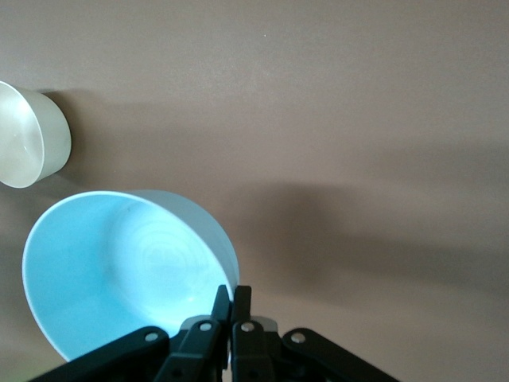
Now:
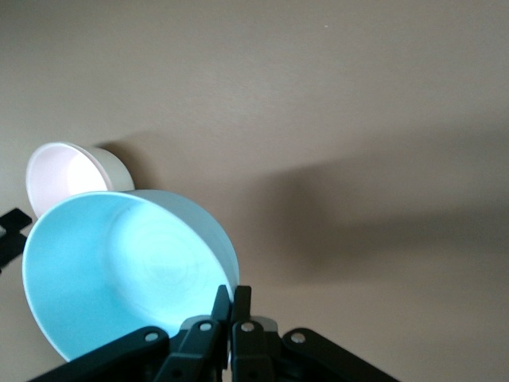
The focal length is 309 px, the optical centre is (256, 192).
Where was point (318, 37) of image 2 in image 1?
[256, 43]
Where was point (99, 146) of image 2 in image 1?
[42, 92]
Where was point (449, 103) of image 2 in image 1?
[354, 138]
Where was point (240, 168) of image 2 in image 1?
[166, 147]
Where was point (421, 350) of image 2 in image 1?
hidden
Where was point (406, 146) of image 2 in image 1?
[311, 167]
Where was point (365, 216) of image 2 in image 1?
[264, 220]
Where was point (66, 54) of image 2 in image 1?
out of view
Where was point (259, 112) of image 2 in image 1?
[192, 99]
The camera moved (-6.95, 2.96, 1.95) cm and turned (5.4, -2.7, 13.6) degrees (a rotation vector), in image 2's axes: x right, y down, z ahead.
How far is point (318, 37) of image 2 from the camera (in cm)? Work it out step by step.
Same point in image 1: (256, 43)
Lens distortion: small
Without the rotation = (256, 43) rotated by (-5.4, 2.7, -13.6) degrees = (240, 80)
Parallax in x = 240 - 318 = -78 px
Pixels from centre = 240 - 256 = -16 px
Depth = (focal length · move right - pixels from centre · move ahead) / parallax = (309 · (-6.95) - (-16) · 1.95) / (-78) = (-2147.55 - (-31.2)) / (-78) = -2116.35 / (-78) = 27.1 cm
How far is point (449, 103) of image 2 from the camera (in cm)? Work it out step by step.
Same point in image 1: (354, 138)
Lens distortion: small
Without the rotation = (354, 138) rotated by (-5.4, 2.7, -13.6) degrees = (356, 144)
Parallax in x = 356 - 449 = -93 px
Pixels from centre = 356 - 256 = 100 px
Depth = (focal length · move right - pixels from centre · move ahead) / parallax = (309 · (-6.95) - 100 · 1.95) / (-93) = (-2147.55 - 195) / (-93) = -2342.55 / (-93) = 25.2 cm
